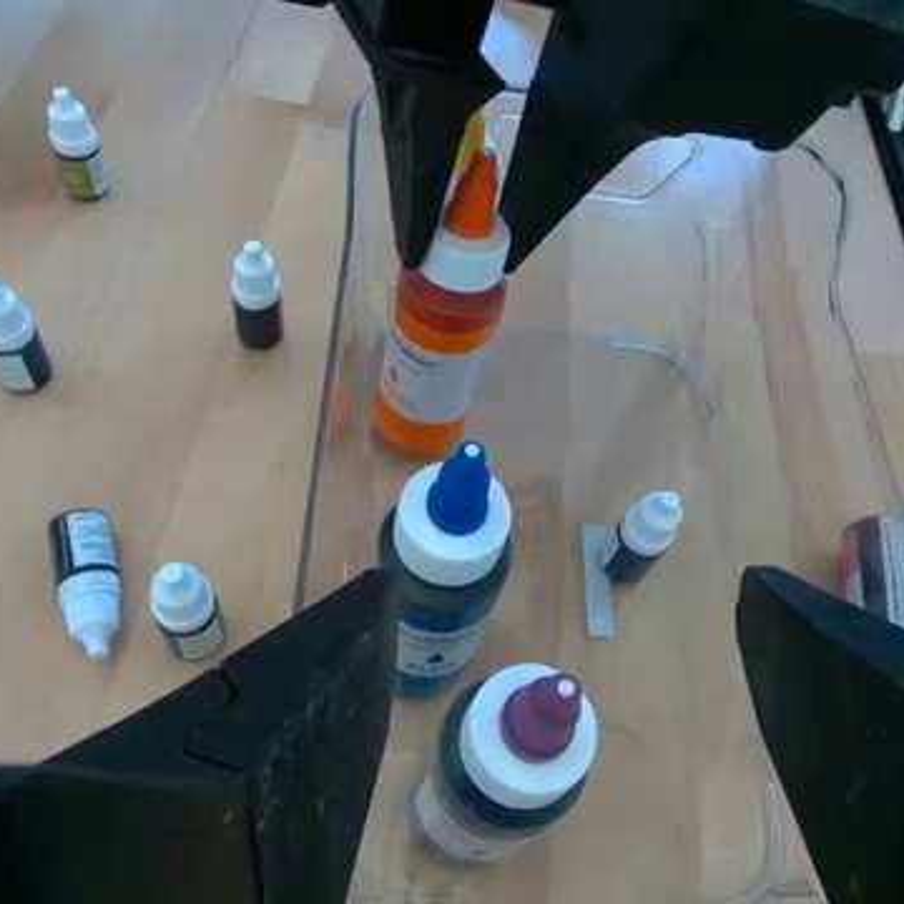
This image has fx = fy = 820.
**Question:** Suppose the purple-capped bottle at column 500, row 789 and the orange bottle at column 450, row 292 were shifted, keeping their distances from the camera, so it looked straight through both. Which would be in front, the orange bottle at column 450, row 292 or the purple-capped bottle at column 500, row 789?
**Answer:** The purple-capped bottle.

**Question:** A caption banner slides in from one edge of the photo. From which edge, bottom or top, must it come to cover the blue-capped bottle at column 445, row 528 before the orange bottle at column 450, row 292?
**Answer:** Bottom.

